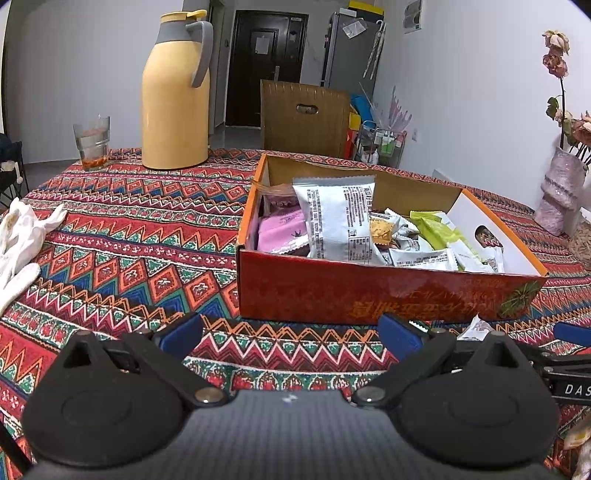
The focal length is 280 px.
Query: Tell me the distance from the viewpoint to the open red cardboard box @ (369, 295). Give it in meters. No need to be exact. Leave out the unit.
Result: 0.2
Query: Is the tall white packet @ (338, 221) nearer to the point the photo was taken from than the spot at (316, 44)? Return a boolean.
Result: true
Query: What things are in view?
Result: Snack box, jug, glass, flowers in a vase, white glove, patterned tablecloth, door
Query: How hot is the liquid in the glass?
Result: I can't tell its temperature from a photo.
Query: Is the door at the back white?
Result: No, it's dark.
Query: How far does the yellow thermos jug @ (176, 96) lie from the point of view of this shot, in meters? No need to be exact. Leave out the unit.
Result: 0.4
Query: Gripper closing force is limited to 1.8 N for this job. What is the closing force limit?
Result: 1.8 N
